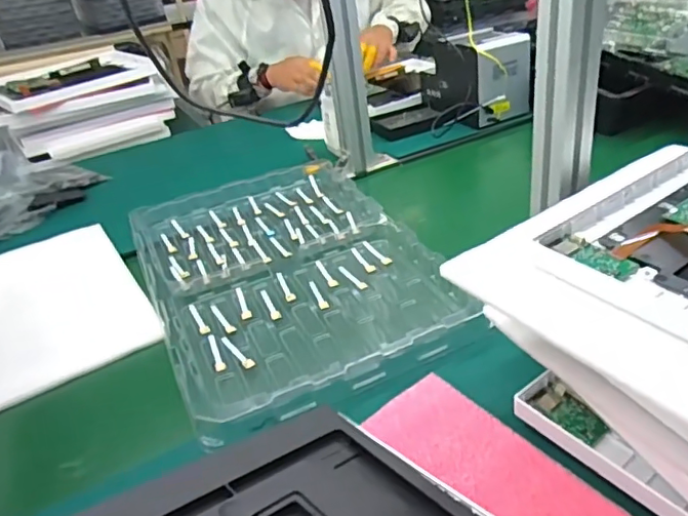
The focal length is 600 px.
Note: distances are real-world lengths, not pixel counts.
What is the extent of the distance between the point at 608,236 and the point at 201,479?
34.2cm

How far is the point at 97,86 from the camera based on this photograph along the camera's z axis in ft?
4.04

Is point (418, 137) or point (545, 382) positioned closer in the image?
point (545, 382)

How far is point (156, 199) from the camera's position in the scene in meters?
1.02

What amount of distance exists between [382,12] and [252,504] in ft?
4.17

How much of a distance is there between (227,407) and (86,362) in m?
0.34

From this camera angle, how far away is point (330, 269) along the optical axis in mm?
725

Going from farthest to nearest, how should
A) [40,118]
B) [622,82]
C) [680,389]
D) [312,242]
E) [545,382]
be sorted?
[40,118]
[622,82]
[312,242]
[545,382]
[680,389]

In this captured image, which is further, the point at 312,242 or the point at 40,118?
the point at 40,118

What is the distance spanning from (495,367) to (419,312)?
0.383ft

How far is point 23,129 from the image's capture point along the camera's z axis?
3.748 feet

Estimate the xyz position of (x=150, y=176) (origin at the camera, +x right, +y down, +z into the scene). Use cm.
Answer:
(-33.3, -14.0, 106.6)

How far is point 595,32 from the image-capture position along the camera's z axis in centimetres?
48.8

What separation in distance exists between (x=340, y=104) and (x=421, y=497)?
671 mm

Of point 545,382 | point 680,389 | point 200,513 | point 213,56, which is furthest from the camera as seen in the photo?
point 213,56

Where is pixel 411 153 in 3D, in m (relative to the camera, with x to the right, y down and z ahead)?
(0.115, -0.176, 1.000)

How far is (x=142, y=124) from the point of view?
1.25 m

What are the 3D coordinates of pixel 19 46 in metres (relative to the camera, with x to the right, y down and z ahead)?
(-1.283, -0.842, 2.497)

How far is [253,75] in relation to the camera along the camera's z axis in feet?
4.33

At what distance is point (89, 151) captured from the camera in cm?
121.8

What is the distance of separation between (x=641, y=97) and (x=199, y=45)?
951 millimetres

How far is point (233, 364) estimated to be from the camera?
0.61 meters
